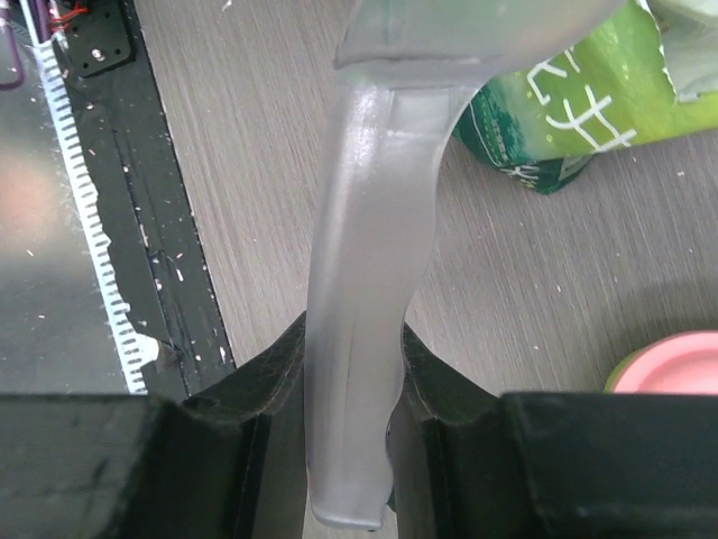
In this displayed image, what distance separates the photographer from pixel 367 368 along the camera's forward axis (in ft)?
0.384

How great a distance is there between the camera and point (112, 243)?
0.470 m

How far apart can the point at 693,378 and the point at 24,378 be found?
0.644 m

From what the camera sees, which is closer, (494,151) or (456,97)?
(456,97)

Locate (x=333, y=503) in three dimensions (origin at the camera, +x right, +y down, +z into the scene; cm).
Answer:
(-0.7, 6.4, 12.0)

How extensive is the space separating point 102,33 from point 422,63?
1.634 ft

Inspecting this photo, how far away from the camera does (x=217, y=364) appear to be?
0.456 meters

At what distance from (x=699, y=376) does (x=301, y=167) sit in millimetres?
360

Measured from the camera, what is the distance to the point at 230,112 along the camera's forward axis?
441 millimetres

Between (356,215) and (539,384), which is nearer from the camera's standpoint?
(356,215)

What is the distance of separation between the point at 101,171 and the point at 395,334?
18.44 inches

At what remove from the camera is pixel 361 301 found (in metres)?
0.112

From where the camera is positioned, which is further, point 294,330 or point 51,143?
point 51,143

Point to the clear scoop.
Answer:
(365, 303)

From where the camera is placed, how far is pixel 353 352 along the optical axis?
0.117m

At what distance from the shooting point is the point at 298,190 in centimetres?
43.2

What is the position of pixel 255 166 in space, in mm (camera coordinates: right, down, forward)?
(-106, -102, 439)

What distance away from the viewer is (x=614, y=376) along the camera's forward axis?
1.129 feet
